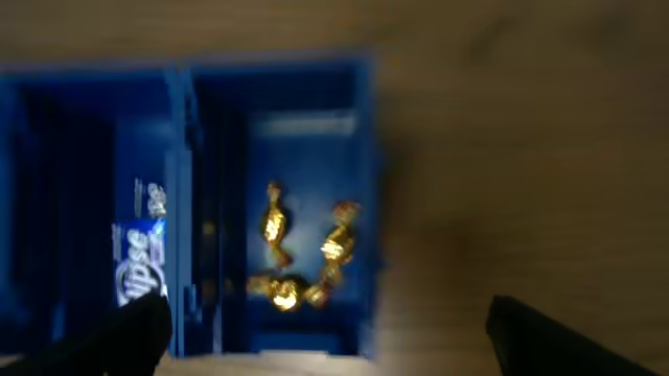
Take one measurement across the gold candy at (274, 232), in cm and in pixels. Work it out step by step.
True span ≈ 5.9 cm
Edge pixels: (269, 183), (278, 265)
Span in the image = √((278 − 269)² + (265 − 183)²) = 82 px
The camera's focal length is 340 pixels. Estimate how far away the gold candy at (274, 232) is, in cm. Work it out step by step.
Distance = focal length × true span / span in the image = 340 × 5.9 / 82 = 24.5 cm
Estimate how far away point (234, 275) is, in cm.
22.3
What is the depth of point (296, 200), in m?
0.248
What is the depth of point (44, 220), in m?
0.196
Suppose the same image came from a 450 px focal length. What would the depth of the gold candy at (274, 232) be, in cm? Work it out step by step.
Distance = focal length × true span / span in the image = 450 × 5.9 / 82 = 32.4 cm
